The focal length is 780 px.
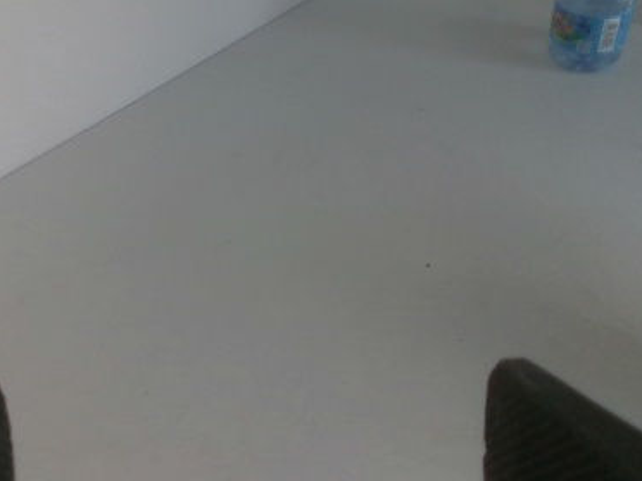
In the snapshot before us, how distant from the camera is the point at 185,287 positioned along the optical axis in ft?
1.929

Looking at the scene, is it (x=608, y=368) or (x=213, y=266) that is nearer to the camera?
(x=608, y=368)

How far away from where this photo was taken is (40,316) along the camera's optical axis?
576 mm

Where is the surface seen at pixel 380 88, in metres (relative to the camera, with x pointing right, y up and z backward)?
(0.055, 0.142, -0.738)

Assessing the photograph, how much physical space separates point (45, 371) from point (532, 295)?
34.4 centimetres

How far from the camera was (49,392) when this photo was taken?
1.732 ft

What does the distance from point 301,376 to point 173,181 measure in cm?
23.7

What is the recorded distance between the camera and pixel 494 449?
0.393 ft

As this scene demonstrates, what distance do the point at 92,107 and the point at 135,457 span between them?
368 millimetres

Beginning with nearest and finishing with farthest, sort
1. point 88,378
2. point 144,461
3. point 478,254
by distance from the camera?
point 144,461 < point 88,378 < point 478,254

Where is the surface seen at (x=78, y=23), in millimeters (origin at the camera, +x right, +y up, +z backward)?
(-211, 191, -664)

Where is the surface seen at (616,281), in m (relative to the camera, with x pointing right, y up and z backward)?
(0.201, -0.028, -0.567)

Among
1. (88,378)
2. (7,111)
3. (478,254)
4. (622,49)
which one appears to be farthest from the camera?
(622,49)

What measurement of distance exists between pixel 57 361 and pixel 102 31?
31.0 cm

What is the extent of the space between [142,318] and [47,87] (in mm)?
248

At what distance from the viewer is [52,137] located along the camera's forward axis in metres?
0.708

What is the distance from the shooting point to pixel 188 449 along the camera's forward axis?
0.493 metres

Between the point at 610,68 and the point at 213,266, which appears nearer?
the point at 213,266

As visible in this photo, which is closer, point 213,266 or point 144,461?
point 144,461

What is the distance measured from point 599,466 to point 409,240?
0.514 metres

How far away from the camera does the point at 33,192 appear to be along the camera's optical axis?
679 millimetres

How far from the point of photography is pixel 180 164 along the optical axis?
69.1 cm

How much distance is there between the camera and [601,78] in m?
0.719
